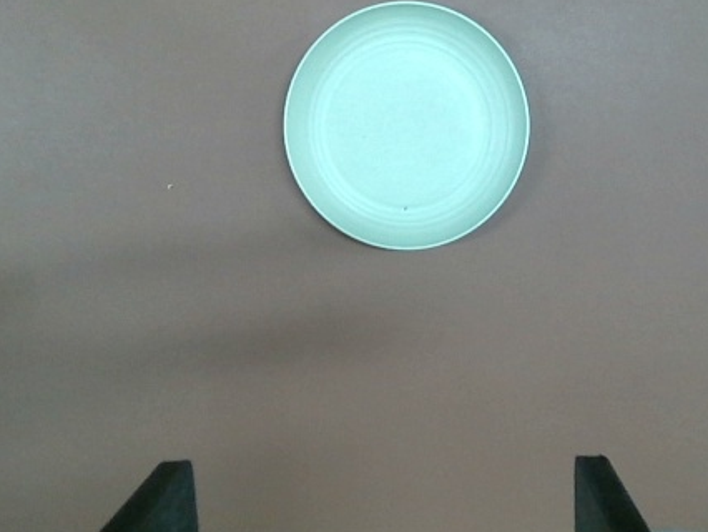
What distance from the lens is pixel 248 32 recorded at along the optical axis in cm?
59.8

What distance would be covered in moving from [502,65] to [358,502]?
0.464 meters

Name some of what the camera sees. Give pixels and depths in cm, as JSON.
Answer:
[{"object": "green plate", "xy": [406, 123], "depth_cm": 59.7}]

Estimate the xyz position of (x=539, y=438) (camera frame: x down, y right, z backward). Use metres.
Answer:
(0.178, 0.192, -0.654)

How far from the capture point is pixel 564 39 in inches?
22.43

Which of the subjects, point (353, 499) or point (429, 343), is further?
point (353, 499)

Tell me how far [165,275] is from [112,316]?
0.070m

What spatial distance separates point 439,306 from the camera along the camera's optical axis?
24.99 inches

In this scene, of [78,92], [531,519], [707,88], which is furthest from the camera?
[531,519]

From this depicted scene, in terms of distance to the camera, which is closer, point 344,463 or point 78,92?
point 78,92

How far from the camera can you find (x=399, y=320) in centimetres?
64.1

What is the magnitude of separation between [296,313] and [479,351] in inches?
7.32

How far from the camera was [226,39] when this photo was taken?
0.601m

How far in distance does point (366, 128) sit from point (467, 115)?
0.096 meters

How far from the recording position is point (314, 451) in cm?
67.9

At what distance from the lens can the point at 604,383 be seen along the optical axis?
635mm

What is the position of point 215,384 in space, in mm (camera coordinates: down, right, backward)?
(119, -137, -673)

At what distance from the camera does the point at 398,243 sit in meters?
0.608
